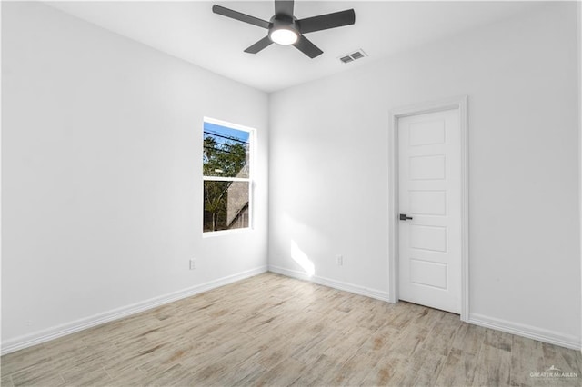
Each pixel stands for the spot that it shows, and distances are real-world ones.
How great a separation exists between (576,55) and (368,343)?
9.66 ft

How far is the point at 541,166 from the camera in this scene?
8.22 feet

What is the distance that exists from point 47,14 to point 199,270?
2.97 m

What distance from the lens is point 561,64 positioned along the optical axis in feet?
7.99

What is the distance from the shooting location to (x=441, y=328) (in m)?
2.72

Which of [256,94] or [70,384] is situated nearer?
[70,384]

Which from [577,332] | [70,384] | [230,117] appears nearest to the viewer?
[70,384]

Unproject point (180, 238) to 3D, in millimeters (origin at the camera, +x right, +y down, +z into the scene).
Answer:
(-1343, 547, 3500)

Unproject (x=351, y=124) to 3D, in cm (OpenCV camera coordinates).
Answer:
(78, -89, 373)

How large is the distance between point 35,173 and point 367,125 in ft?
11.1

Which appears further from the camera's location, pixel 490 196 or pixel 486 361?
pixel 490 196

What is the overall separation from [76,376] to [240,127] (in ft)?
10.9

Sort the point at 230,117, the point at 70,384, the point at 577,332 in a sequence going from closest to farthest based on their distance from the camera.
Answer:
1. the point at 70,384
2. the point at 577,332
3. the point at 230,117

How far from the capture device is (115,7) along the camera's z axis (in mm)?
2557

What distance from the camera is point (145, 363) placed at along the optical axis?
85.4 inches

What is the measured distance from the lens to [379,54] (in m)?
3.34

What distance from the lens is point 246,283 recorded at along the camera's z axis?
402 centimetres

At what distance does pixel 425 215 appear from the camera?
10.6 feet

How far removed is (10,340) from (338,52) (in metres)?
4.08

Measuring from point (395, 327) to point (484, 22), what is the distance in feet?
9.96

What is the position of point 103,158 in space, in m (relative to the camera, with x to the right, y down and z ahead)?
(-1.86, -0.35, 2.85)

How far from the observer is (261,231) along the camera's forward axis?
4.57 meters
